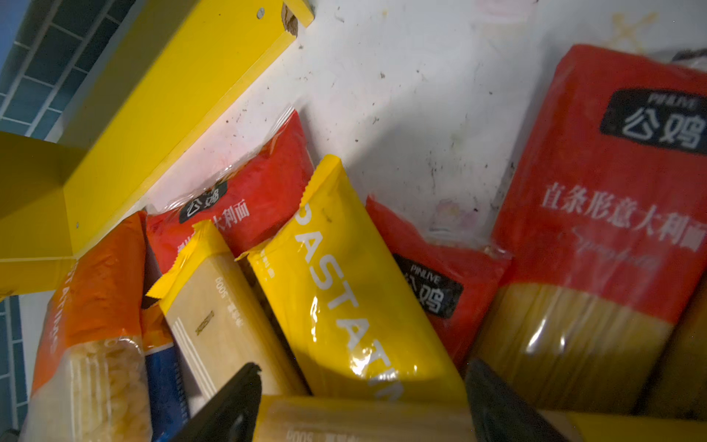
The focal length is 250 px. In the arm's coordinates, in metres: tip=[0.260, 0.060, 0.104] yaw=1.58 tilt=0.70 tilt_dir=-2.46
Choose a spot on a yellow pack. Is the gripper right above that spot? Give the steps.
Yellow pack: at (359, 421)
Where the gripper would land: (384, 345)
Gap right in the picture ≈ -0.005 m
Gap up in the picture ≈ -0.026 m
Picture right, in the arm's axes = (cos(yaw), sin(yaw)) = (cos(1.58), sin(1.58)) = (-0.009, 1.000)
Picture up, in the arm's axes = (-sin(yaw), cos(yaw)) = (-1.000, -0.009)
Move = gap right × picture right + gap up × picture up = -0.005 × (-0.009, 1.000) + (-0.026) × (-1.000, -0.009) = (0.026, -0.005) m
Target = tip + move = (0.260, 0.060) + (0.026, -0.005) = (0.286, 0.055) m
Distance to move = √(0.026² + (-0.005)²) = 0.026 m
Lined up (within 0.02 m)? 0.026 ≥ 0.02, so no
